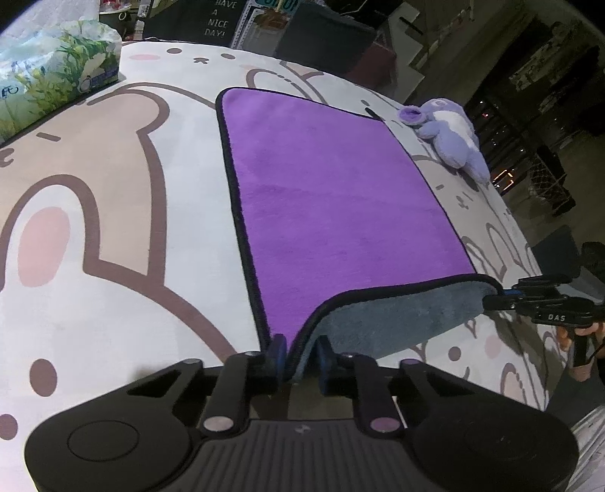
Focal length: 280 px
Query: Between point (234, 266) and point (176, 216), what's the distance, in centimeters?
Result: Best guess: 5.5 cm.
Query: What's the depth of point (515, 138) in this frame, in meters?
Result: That's 1.891 m.
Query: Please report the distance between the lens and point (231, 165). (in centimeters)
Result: The camera is 21.8 cm from point (231, 165).
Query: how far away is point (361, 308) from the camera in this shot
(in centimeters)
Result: 17.8 cm from the camera.
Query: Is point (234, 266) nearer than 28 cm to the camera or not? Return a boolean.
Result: true
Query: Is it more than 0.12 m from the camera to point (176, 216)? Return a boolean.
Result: true
